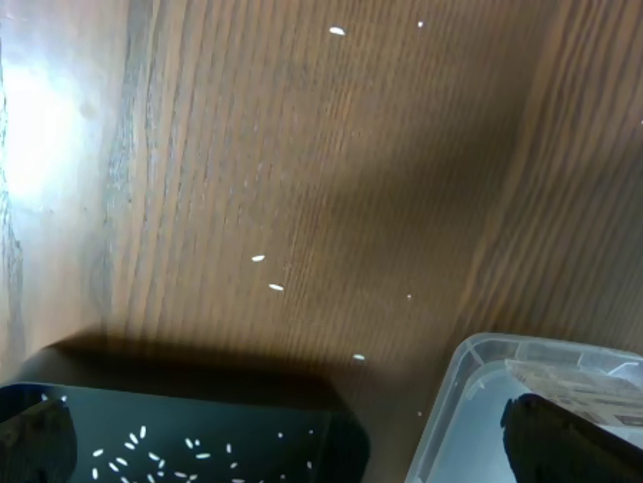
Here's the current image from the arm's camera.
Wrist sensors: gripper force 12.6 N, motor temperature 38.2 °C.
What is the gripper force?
The gripper force is 12.6 N.
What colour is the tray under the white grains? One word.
Black
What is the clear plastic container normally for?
Holding or storing things
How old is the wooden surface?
I can't tell its age from the photo.
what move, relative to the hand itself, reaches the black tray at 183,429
5.8 centimetres left; 13.1 centimetres down; 12.3 centimetres forward.
